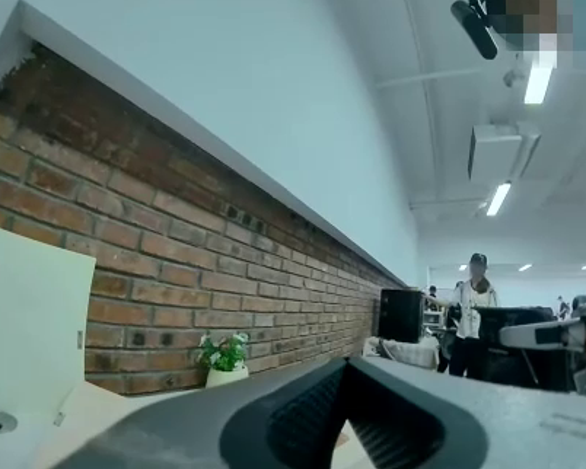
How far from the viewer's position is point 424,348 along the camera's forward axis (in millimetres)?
1402

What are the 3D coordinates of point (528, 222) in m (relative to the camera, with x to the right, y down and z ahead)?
(4.380, -0.299, 2.719)

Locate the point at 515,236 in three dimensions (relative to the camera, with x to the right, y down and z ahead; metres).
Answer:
(4.137, -0.005, 2.866)

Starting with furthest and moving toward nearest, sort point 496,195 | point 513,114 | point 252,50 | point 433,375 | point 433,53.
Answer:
point 496,195
point 513,114
point 433,53
point 252,50
point 433,375

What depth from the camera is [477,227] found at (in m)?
3.378

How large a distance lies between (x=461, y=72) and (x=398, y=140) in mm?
1155

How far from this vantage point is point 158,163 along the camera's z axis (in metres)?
0.566

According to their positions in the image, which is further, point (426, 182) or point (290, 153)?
point (426, 182)

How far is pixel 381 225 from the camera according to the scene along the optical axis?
1.755 meters

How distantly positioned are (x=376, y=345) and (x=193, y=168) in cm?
179.4

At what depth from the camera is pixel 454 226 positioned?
12.127 feet

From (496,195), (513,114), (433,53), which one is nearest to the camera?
(433,53)

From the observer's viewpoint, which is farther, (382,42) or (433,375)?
(382,42)

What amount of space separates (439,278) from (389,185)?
306.0cm

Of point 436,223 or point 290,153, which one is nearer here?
point 290,153

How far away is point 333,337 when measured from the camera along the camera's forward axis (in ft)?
4.206

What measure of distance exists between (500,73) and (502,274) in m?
3.782

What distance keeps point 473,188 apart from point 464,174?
1.435ft

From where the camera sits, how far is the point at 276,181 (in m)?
0.727

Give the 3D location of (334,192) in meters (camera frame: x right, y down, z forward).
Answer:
(0.201, -0.207, 1.063)

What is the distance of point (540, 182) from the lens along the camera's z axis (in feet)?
6.697

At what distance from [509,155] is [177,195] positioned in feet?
10.000

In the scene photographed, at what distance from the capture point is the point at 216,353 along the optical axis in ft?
1.865
